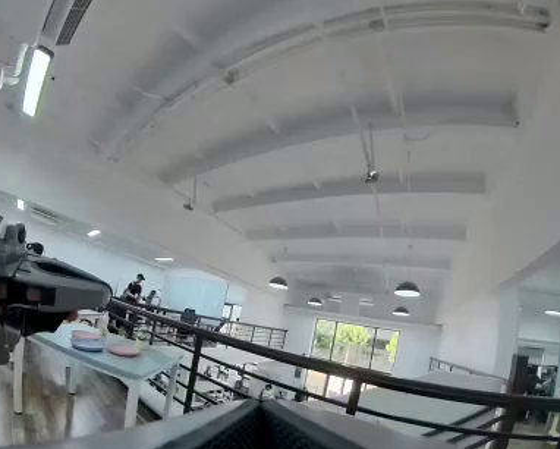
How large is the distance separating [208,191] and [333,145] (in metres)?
2.881

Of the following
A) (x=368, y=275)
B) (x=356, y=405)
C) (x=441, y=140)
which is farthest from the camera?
(x=368, y=275)

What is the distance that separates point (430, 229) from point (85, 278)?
5.403 metres

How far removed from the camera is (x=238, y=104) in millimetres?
2809

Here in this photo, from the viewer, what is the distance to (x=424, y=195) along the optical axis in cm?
363.8

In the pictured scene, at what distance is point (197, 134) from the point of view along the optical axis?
3321mm

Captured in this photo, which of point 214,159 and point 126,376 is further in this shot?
point 214,159

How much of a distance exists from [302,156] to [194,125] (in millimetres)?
1688

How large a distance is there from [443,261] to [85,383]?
7399 millimetres

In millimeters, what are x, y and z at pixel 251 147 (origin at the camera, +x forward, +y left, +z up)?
(3353, 411, 1157)

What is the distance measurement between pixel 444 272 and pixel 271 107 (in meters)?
5.777

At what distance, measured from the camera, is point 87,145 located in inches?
127.65

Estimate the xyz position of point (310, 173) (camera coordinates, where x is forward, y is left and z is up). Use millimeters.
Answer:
(4005, -526, 897)

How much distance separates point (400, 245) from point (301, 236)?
2.448 metres

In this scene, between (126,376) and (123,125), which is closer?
(126,376)

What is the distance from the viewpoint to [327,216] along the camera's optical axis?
5.052 meters

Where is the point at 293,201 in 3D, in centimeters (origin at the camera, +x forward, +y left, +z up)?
(447.8, -27.4, 45.2)

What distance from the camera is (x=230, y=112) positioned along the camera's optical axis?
293.0cm

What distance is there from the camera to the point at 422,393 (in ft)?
2.808

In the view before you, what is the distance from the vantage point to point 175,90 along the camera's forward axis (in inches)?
95.16

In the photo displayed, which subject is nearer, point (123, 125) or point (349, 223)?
point (123, 125)

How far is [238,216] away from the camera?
5.675m

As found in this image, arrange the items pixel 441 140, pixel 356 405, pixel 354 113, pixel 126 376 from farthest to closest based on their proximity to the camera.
pixel 441 140, pixel 354 113, pixel 356 405, pixel 126 376
